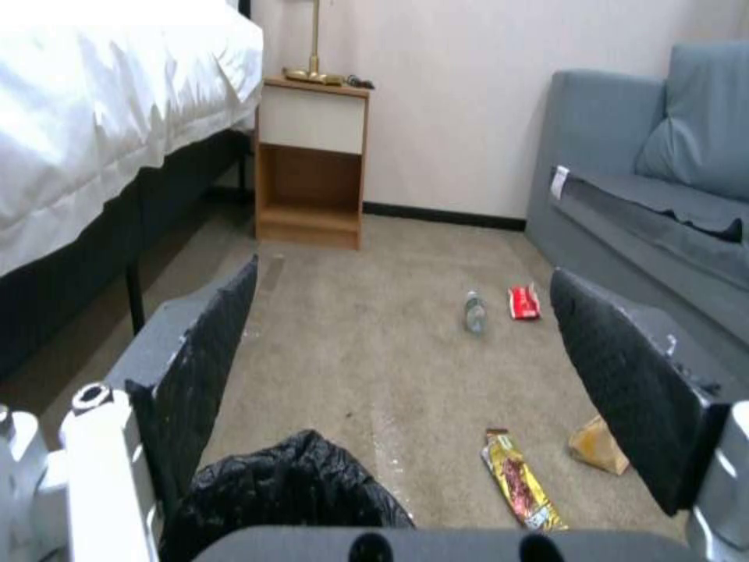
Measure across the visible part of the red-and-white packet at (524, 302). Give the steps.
Physical size ~ 8.7 cm
Opposite edges: (509, 305), (537, 300)
Size in pixels = sqrt((537 - 509)**2 + (305 - 300)**2) = 28 px
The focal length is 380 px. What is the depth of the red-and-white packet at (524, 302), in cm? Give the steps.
Depth = focal length * physical size / size in pixels = 380 * 8.7 / 28 = 118.1 cm
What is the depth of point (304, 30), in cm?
160.9
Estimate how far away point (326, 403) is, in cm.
80.1
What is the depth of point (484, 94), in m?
1.712
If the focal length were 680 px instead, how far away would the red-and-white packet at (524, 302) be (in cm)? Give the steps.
Depth = focal length * physical size / size in pixels = 680 * 8.7 / 28 = 211.3 cm
